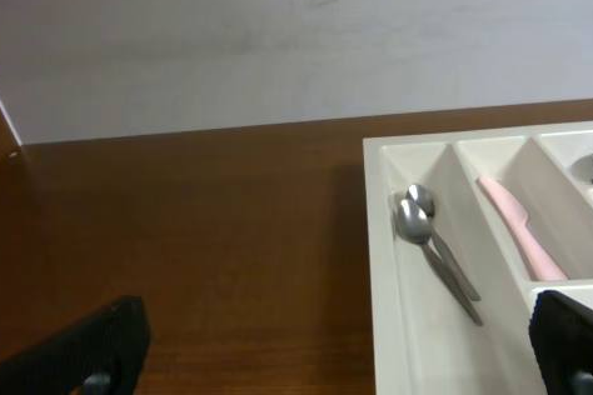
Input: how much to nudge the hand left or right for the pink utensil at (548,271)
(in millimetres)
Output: right: 159
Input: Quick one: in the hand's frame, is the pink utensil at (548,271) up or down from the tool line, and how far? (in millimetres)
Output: down: 135
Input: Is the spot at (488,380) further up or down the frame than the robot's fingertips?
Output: down
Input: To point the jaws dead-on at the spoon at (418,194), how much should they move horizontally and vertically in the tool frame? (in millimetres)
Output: right: 71 / down: 117
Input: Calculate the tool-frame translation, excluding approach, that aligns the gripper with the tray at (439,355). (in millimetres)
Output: right: 64 / down: 155
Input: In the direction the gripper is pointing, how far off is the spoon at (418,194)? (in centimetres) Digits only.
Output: 26.6
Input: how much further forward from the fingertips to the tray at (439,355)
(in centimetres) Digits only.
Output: 11.5
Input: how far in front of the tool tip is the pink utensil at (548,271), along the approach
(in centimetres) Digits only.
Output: 17.5
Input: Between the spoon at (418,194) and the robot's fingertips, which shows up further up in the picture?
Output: the spoon at (418,194)
